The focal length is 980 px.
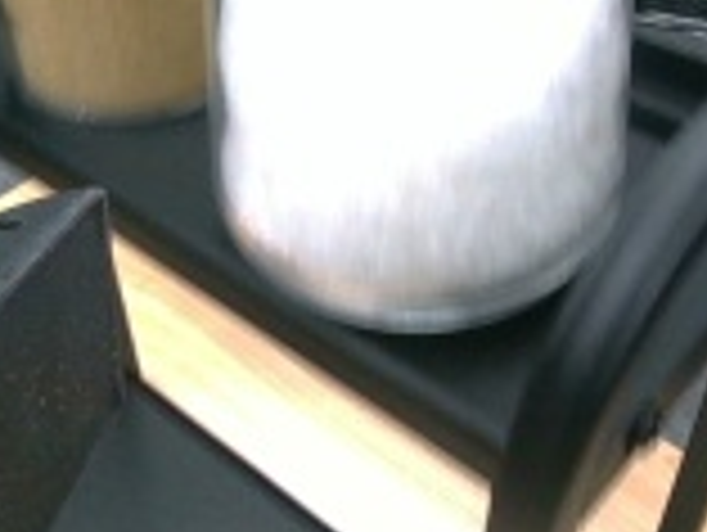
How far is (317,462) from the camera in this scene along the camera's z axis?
0.477m

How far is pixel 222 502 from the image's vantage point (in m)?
0.458

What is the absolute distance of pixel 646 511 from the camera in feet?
1.507

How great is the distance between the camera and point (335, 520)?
0.454 metres

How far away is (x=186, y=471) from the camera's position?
47.1 cm

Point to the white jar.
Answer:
(425, 15)

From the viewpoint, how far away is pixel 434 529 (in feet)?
1.478

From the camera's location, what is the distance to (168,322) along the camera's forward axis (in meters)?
0.542
